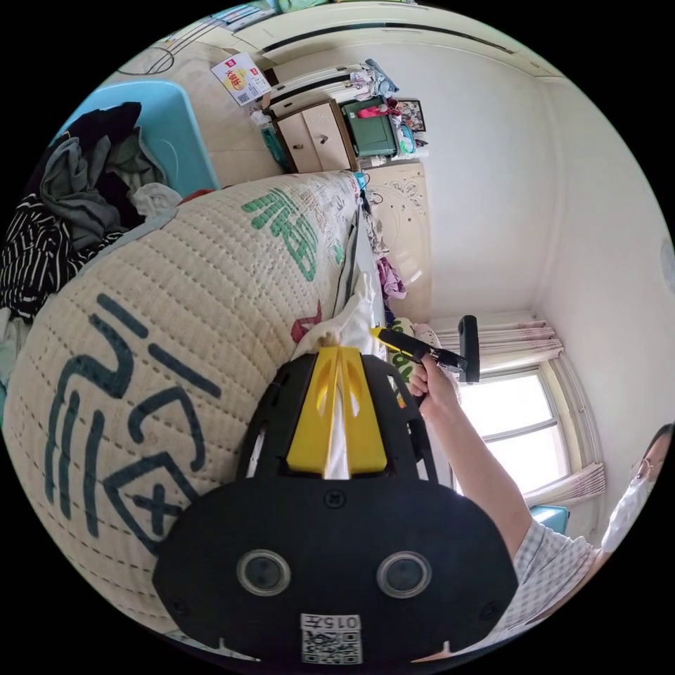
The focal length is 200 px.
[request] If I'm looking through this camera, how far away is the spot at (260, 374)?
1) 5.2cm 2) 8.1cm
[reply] 2)
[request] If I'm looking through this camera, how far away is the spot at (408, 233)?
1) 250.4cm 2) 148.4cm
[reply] 2)
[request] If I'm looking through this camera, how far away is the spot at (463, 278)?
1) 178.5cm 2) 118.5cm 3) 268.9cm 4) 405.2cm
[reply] 1)
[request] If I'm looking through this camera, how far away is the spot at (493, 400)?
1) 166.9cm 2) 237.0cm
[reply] 1)
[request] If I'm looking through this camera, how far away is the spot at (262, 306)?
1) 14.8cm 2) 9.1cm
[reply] 2)
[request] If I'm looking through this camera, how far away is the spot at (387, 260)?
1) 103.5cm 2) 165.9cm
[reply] 2)
